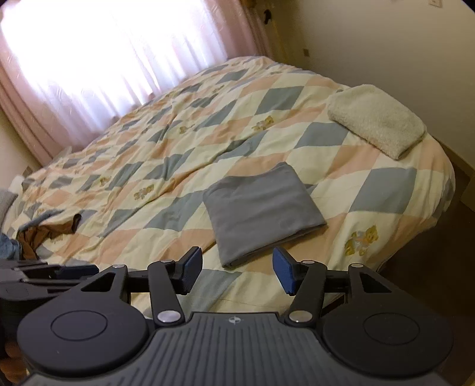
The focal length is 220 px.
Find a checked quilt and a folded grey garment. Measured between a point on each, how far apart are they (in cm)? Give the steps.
Checked quilt: pixel (154, 166), depth ~ 78.4 cm
Folded grey garment: pixel (262, 212), depth ~ 45.3 cm
Difference across the image ~ 39.0 cm
Depth difference = 78.4 - 45.3 = 33.1 cm
Total distance = sqrt(difference across the image**2 + depth difference**2) = sqrt(39.0**2 + 33.1**2) = 51.2 cm
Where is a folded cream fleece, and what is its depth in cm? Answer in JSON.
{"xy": [377, 120], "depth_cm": 49.3}
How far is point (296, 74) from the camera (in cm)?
82.7
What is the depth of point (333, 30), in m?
1.319
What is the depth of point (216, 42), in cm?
170.3
